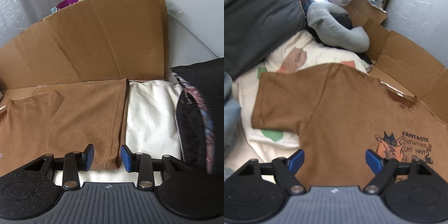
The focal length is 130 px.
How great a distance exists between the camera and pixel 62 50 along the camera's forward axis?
0.902 ft

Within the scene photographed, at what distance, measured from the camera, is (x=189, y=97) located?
12.2cm

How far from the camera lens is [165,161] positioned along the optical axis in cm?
8.0

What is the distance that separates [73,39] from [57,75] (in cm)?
16.1

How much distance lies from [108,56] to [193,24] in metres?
0.205

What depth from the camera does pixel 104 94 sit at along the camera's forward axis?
26.9cm

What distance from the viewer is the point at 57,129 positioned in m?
0.250

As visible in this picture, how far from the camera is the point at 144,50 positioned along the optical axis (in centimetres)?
23.3

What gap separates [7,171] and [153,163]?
1.068ft

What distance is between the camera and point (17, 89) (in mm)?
501

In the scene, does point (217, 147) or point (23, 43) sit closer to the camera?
point (217, 147)

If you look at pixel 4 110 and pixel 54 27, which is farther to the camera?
pixel 4 110

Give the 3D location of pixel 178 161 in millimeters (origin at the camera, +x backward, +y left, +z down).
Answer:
(-78, -47, 35)

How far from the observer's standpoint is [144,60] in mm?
254

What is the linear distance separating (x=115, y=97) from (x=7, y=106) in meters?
0.398

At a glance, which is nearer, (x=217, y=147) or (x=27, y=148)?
(x=217, y=147)

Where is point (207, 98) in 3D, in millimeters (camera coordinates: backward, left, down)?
(-87, -82, -12)

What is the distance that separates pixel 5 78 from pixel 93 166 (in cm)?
63.4

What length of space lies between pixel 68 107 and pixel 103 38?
16.8 cm

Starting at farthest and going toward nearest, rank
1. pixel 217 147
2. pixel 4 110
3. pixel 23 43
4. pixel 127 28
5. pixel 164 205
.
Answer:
pixel 4 110, pixel 23 43, pixel 127 28, pixel 217 147, pixel 164 205

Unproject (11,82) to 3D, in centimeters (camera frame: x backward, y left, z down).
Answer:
(-47.9, 49.8, -15.4)

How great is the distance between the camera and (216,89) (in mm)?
93

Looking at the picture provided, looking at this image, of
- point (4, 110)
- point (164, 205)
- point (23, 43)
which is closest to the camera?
point (164, 205)
